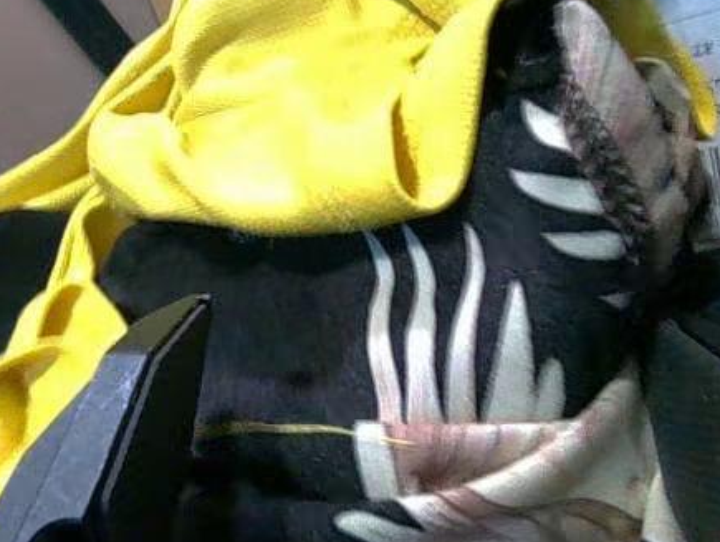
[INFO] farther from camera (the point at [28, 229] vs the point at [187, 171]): The point at [28, 229].
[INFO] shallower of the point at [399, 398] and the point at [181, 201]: The point at [399, 398].
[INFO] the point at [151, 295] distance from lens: 146 millimeters.
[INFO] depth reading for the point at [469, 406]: 96 millimeters.
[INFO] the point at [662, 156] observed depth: 100 millimeters.
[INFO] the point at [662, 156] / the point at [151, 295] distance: 104 millimeters.
